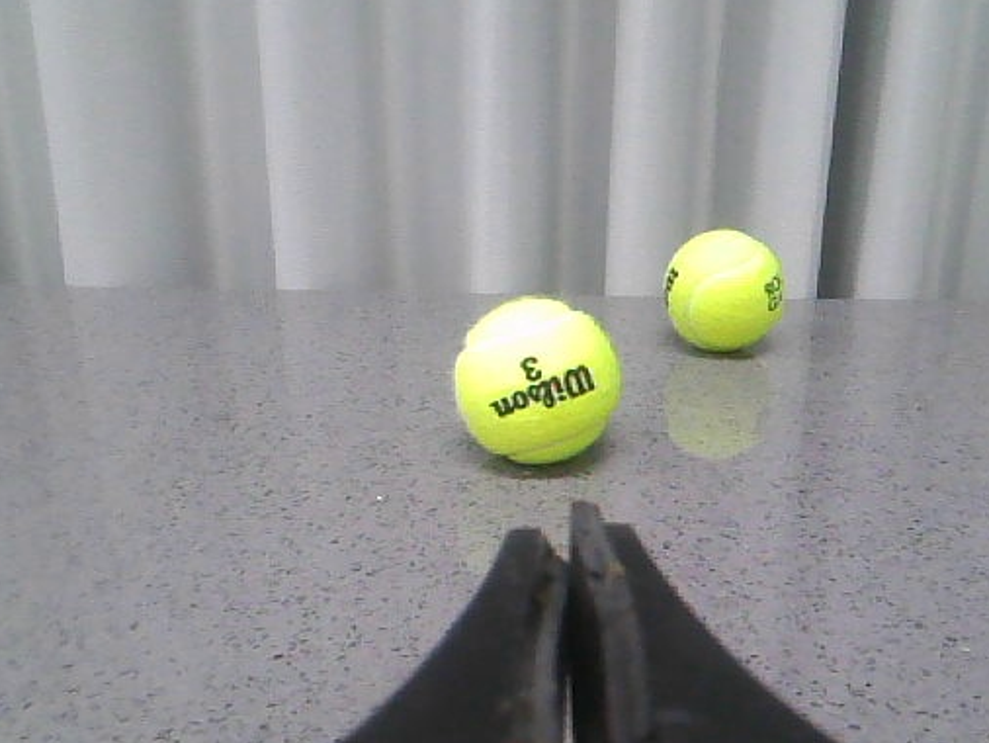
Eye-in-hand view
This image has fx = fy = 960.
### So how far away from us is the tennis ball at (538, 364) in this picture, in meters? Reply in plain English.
The tennis ball at (538, 364) is at a depth of 0.367 meters.

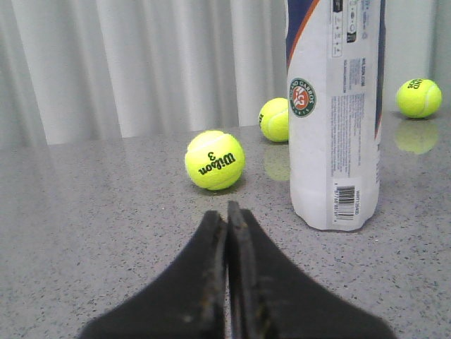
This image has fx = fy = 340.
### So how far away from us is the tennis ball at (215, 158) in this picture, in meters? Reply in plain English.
The tennis ball at (215, 158) is at a depth of 0.367 meters.

